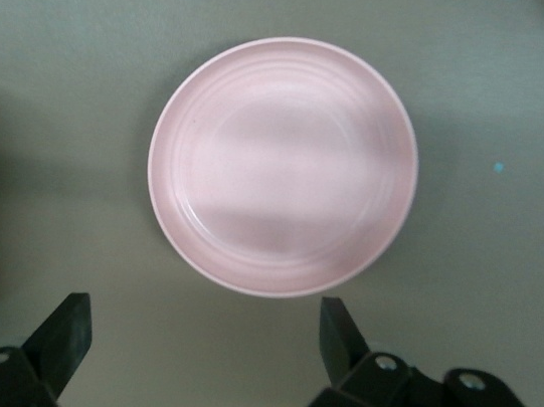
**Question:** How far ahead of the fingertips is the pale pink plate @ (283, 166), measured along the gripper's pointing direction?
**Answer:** 15.1 cm.

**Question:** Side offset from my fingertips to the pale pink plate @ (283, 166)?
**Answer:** Right 5.2 cm.

